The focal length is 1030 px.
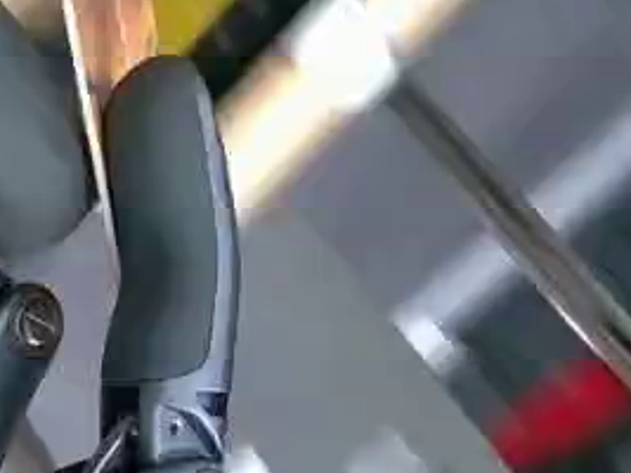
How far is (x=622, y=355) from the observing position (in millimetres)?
1296

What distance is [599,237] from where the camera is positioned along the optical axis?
3738 millimetres

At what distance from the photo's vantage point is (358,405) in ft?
3.52

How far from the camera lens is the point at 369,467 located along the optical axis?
1046 millimetres

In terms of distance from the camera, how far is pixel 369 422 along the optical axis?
106.3 centimetres

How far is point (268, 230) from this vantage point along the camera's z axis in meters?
1.18

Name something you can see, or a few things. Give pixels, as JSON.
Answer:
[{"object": "thin card", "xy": [105, 1]}]

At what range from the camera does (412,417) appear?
1.05 metres
